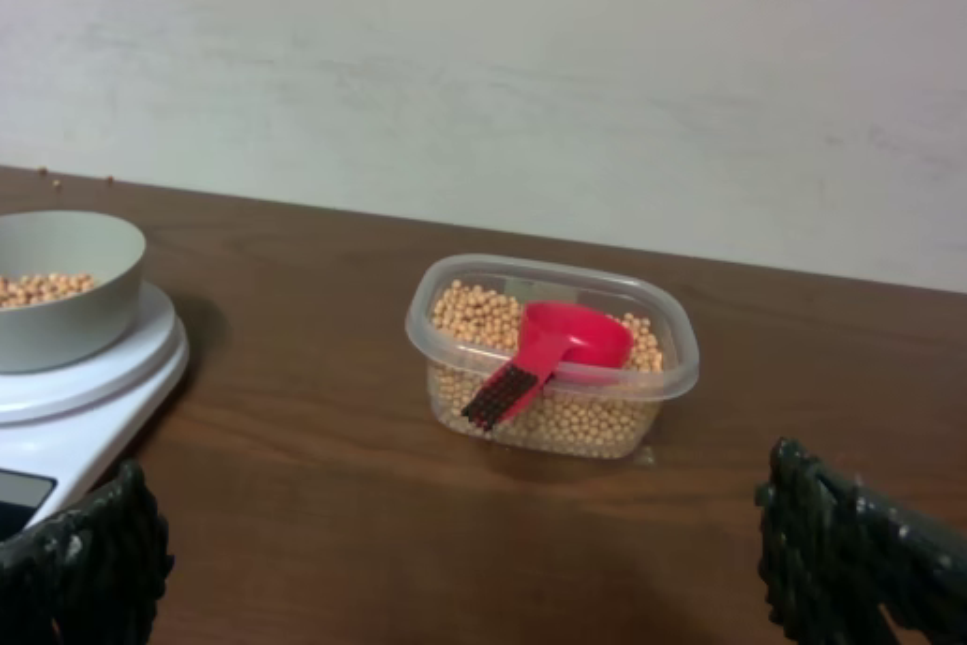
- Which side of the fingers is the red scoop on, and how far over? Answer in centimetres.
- 5.5 cm to the right
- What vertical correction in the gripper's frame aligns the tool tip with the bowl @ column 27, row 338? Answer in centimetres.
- 6.6 cm down
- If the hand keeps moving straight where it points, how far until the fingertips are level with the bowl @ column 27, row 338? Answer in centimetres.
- approx. 18.7 cm
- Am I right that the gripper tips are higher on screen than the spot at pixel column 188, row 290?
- no
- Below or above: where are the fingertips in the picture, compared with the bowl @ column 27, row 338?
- below
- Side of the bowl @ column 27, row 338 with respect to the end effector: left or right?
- left
